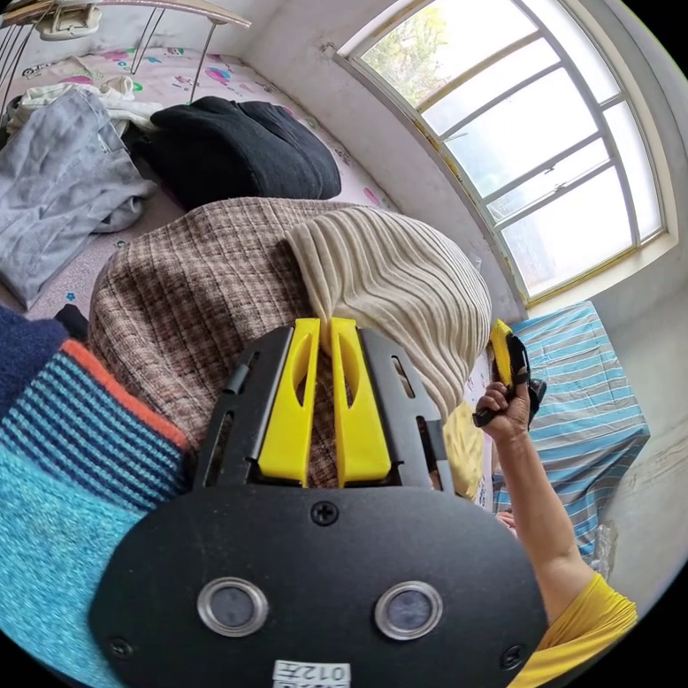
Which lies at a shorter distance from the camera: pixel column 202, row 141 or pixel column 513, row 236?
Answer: Pixel column 202, row 141.
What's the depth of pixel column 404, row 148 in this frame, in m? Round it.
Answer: 1.5 metres.
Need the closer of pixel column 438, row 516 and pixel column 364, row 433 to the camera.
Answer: Pixel column 438, row 516.
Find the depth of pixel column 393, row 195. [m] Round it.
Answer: 1.8 metres.
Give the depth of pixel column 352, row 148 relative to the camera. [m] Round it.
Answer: 1.6 metres.
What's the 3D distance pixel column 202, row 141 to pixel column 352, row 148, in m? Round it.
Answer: 1.7 metres.
